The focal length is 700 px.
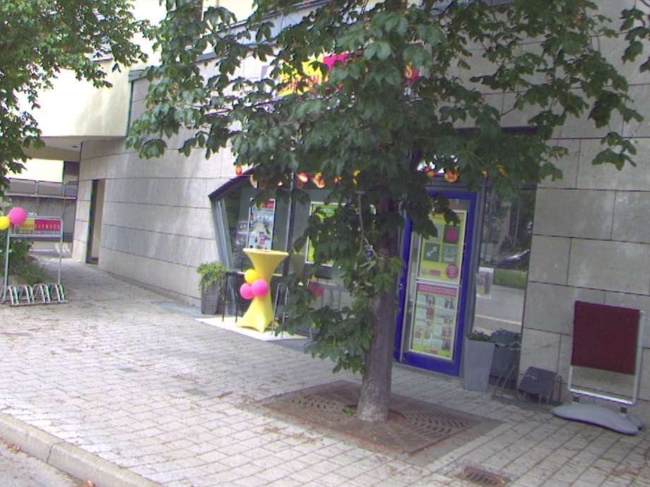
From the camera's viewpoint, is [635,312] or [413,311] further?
[413,311]

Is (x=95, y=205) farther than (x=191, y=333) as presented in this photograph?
Yes

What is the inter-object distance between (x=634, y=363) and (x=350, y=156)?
3.71 m

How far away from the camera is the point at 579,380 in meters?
7.53

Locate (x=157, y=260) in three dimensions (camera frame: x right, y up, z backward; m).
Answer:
(-3.21, -0.31, -13.13)

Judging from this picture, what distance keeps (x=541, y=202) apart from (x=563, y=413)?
2.19m

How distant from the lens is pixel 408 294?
29.1ft

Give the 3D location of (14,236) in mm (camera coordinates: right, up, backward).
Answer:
(-4569, 97, -9944)

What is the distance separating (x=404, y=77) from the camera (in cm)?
408

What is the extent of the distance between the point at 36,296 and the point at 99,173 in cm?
626

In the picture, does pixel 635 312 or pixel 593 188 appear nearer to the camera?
pixel 635 312

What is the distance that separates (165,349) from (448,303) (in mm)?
3502

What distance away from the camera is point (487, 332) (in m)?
8.38

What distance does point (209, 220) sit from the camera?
11.8 metres

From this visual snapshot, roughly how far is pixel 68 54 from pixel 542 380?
22.7ft

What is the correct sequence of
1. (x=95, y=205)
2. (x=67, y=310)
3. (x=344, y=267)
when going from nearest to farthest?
(x=344, y=267) → (x=67, y=310) → (x=95, y=205)

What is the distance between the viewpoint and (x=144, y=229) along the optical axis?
13.7 m

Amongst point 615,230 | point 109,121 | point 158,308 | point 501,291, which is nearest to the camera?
point 615,230

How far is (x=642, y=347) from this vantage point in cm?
694

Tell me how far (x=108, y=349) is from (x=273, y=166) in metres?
3.24

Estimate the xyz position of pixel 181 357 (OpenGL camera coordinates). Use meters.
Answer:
(-1.65, -1.26, -7.89)

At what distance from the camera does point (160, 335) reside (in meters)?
9.00

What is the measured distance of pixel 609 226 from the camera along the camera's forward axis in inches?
292
